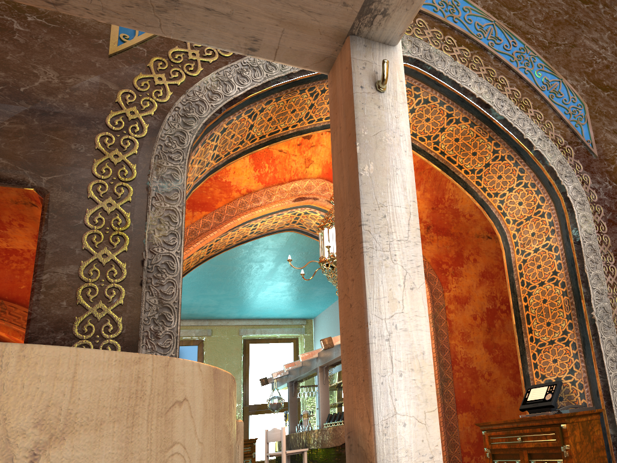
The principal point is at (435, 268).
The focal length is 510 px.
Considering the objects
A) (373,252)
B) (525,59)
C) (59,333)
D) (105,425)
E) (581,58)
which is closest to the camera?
(105,425)

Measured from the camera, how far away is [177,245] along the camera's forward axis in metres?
3.30

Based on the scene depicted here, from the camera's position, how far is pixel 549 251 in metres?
5.54

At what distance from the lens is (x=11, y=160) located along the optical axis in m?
3.09

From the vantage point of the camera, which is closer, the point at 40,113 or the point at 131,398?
the point at 131,398

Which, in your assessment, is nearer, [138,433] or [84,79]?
[138,433]

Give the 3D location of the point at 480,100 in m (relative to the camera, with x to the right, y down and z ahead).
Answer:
(0.46, -1.71, 5.22)

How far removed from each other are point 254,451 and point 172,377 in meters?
13.6

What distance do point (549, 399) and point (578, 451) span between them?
0.64 m

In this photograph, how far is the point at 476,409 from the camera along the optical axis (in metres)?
7.79

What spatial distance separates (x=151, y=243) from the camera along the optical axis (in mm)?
3234

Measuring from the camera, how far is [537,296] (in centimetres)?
566

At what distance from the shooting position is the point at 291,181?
7329mm

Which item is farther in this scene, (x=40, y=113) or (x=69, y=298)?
(x=40, y=113)

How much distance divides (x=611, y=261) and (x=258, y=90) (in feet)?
12.5

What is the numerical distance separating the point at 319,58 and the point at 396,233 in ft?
2.64

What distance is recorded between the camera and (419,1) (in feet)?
5.77

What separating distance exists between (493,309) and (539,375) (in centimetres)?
301

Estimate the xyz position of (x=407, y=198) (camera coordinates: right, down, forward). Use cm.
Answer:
(-9, -24, 177)

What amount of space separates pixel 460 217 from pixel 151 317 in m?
6.14

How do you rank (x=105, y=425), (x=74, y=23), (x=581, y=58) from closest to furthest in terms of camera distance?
(x=105, y=425) < (x=74, y=23) < (x=581, y=58)

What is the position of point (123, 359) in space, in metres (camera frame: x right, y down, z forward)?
(-0.27, 0.08, 0.45)

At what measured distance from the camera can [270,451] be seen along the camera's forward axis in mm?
13525
